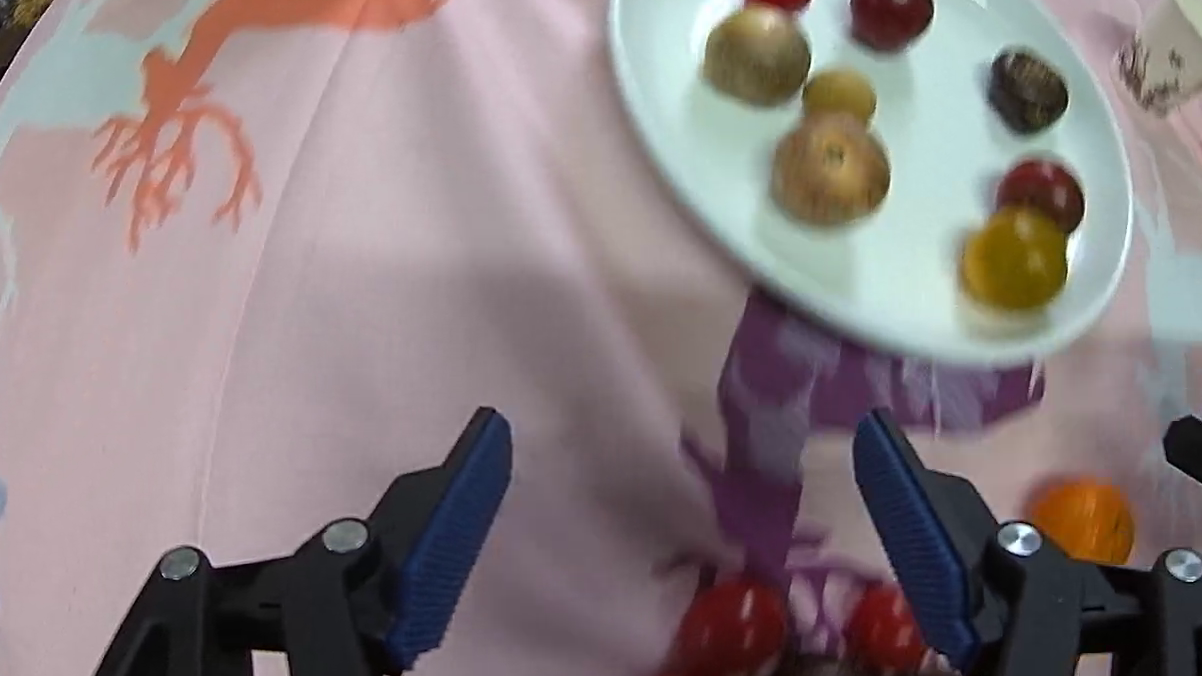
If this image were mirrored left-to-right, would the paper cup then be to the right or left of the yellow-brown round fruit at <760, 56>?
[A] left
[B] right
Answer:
[A]
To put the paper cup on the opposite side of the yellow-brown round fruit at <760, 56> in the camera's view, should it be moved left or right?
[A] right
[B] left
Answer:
[B]
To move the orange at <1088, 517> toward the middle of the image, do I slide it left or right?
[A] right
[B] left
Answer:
[B]
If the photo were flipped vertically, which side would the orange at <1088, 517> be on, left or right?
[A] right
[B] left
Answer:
[A]
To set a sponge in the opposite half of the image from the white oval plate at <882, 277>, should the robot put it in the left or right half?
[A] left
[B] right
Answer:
[A]
